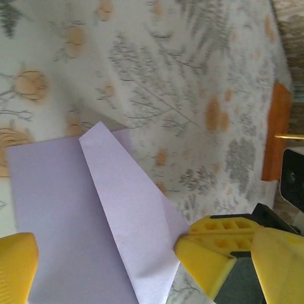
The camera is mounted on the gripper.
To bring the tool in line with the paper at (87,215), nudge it left.
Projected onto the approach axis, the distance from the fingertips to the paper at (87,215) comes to 7.2 cm.
